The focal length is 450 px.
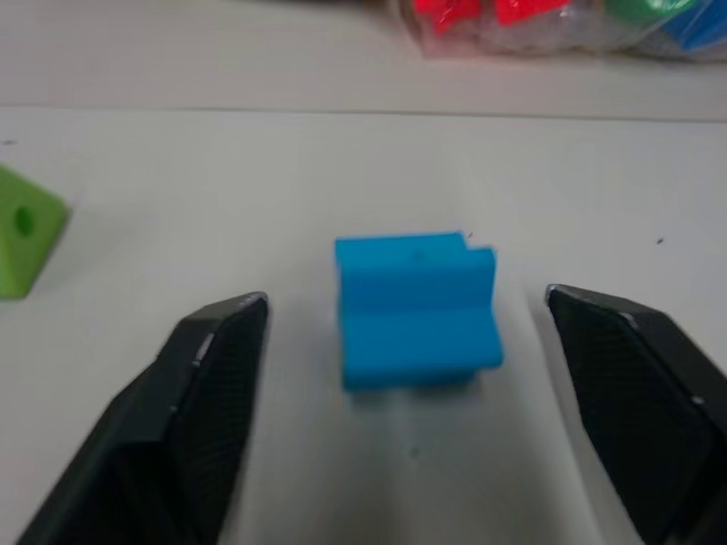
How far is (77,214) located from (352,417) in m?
0.098

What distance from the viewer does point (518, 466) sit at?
0.287ft

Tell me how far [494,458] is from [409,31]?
21.3cm

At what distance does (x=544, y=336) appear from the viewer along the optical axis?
4.15 inches

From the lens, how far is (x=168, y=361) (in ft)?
0.213

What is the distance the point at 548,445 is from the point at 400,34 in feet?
0.677

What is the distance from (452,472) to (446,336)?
2.7cm

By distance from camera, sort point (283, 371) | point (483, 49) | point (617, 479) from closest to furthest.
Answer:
point (617, 479) → point (283, 371) → point (483, 49)

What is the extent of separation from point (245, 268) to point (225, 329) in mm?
40

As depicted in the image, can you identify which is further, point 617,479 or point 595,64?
point 595,64

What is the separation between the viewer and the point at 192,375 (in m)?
0.063

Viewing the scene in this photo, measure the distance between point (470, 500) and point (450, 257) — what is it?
46mm

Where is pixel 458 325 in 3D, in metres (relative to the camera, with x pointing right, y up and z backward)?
(0.019, -0.011, -0.088)

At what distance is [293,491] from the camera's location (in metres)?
0.083

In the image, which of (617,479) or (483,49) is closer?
(617,479)

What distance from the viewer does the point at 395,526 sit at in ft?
0.264

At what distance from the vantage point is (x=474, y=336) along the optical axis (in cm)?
8.6

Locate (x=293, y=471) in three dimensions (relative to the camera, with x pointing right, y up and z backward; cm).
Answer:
(-1.3, -3.9, -8.5)

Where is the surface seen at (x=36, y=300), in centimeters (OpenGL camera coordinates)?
(-8.0, -0.8, -10.8)

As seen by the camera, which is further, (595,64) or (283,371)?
(595,64)

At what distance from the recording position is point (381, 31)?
227mm

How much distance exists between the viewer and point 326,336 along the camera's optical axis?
104 mm

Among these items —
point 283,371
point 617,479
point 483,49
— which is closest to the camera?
point 617,479
